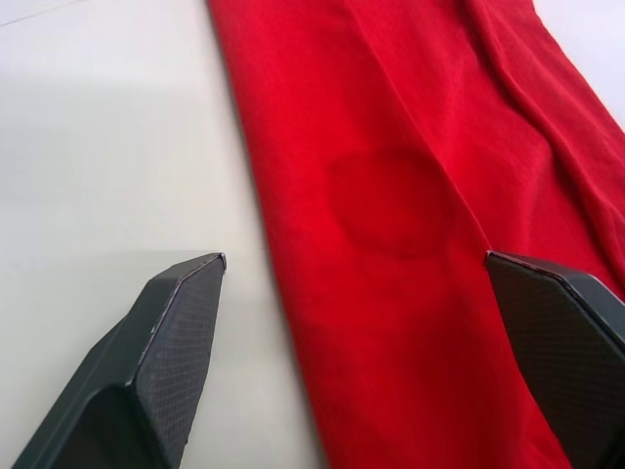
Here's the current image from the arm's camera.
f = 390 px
1. Please tell me the depth of the spot at pixel x=373, y=179 as seen from the camera. (in mm) No need to be exact.
121mm
2. Please tell me the depth of the spot at pixel x=578, y=296 as seen from the camera. (in mm) No need to be exact.
66mm
3. Please tell me the depth of the spot at pixel x=558, y=244 as seen from the camera. (in mm) No need to be exact.
130mm
4. Please tell me the depth of the spot at pixel x=288, y=22 as seen from the camera. (in mm) No need to be exact.
147mm
5. Please tell me the depth of the spot at pixel x=387, y=389 as seen from the camera. (in mm) No need to be exact.
89mm
